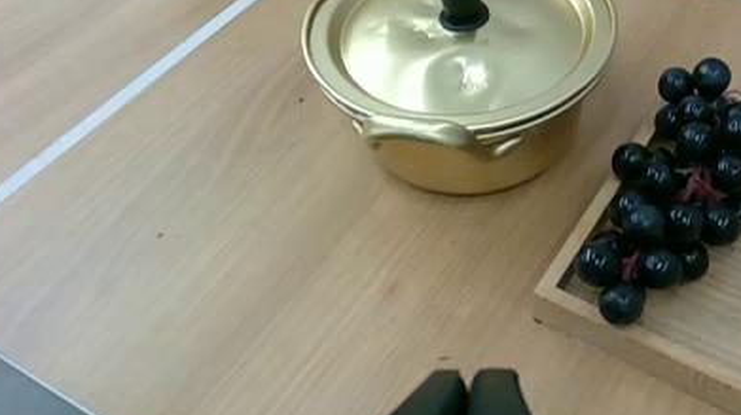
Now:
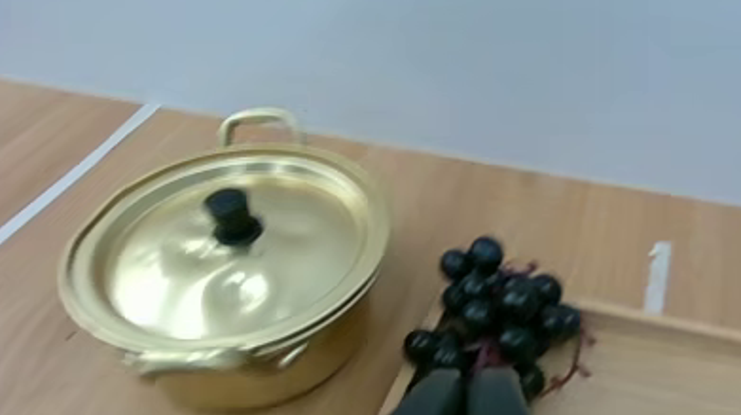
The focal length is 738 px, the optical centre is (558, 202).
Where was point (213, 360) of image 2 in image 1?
[436, 134]
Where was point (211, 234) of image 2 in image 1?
[438, 15]
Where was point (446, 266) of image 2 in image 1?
[666, 84]
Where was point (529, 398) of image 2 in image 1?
[736, 232]
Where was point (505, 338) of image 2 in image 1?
[721, 166]
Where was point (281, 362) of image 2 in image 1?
[496, 150]
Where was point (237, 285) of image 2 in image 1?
[460, 68]
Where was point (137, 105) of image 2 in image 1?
out of view
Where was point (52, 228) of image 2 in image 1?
out of view
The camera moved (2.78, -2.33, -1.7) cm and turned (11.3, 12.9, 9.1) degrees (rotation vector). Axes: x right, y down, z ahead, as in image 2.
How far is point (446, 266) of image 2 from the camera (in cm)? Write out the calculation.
Match in image 1: (666, 84)
Lens distortion: small
With the camera's turn undone = (666, 84) rotated by (-11.3, -12.9, -9.1) degrees = (491, 229)
Parallax in x = 491 - 446 = 45 px
Pixels from centre = 491 - 558 = -67 px
Depth = (focal length * move right - pixels from centre * move ahead) / parallax = (738 * 2.78 - (-67) * (-1.7)) / 45 = (2051.64 - 113.9) / 45 = 1937.74 / 45 = 43.1 cm
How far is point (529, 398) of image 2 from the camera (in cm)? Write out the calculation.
Match in image 1: (736, 232)
Lens distortion: small
With the camera's turn undone = (736, 232) rotated by (-11.3, -12.9, -9.1) degrees = (583, 362)
Parallax in x = 583 - 529 = 54 px
Pixels from centre = 583 - 558 = 25 px
Depth = (focal length * move right - pixels from centre * move ahead) / parallax = (738 * 2.78 - 25 * (-1.7)) / 54 = (2051.64 - (-42.5)) / 54 = 2094.14 / 54 = 38.8 cm
